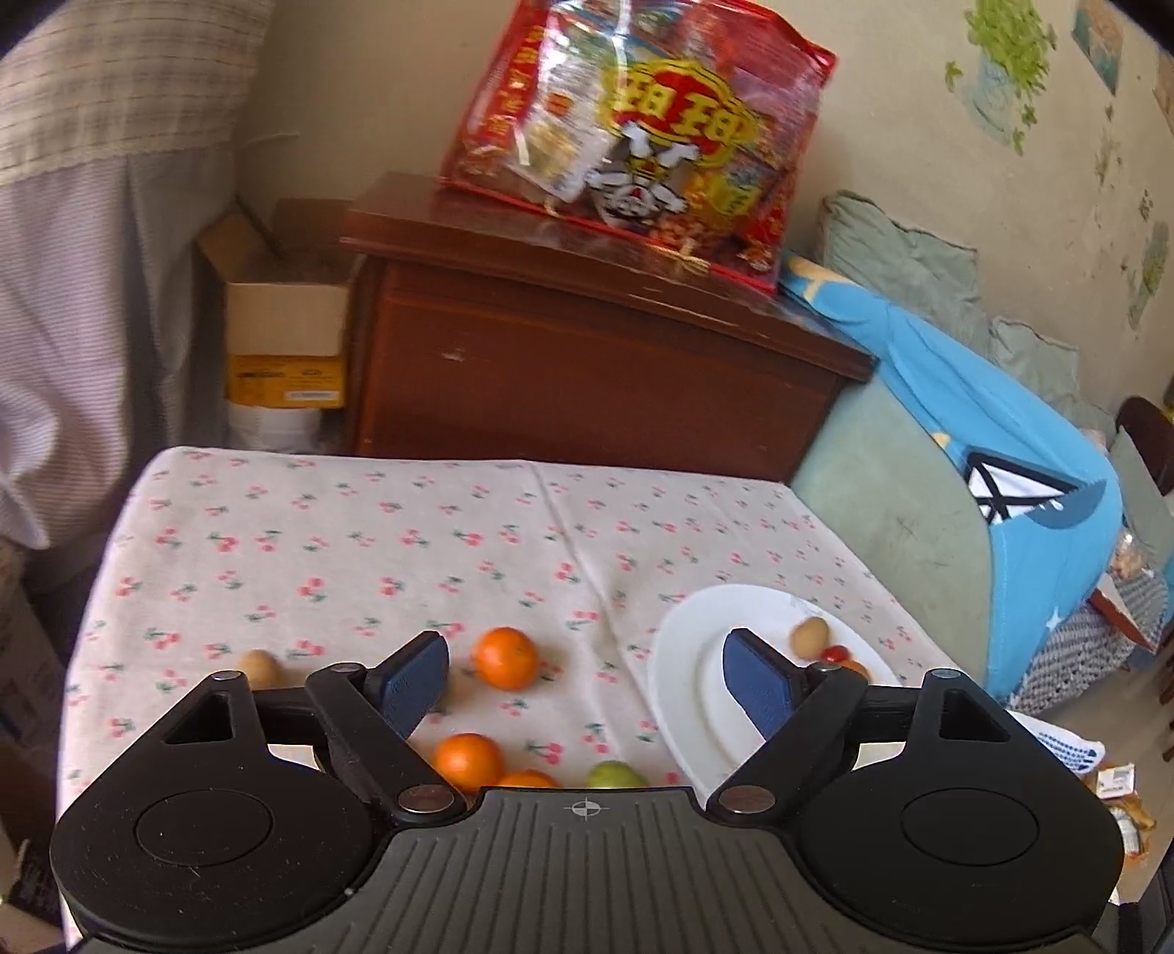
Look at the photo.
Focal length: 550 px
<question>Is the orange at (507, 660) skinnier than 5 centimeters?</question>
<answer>Yes</answer>
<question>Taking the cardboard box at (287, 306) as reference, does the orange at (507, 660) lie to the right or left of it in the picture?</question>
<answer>Right</answer>
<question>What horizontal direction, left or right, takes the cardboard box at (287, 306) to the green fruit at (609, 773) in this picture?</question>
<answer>Right</answer>
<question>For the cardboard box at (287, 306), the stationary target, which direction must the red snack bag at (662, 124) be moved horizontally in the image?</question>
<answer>Left</answer>
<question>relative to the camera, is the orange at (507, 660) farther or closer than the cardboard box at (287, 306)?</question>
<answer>Closer</answer>
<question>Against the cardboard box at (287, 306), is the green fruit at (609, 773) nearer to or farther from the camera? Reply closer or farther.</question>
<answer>Closer</answer>
